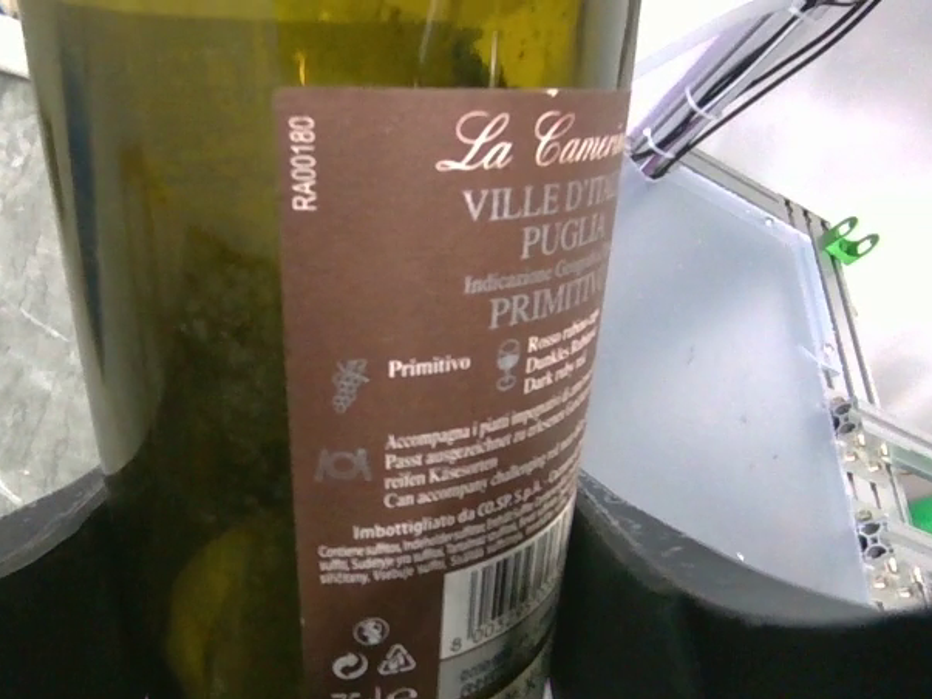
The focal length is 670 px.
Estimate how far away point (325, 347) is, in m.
0.07
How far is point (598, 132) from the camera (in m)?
0.07
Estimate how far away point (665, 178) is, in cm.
69.9
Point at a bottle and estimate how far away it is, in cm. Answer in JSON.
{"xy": [337, 161], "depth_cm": 5.8}
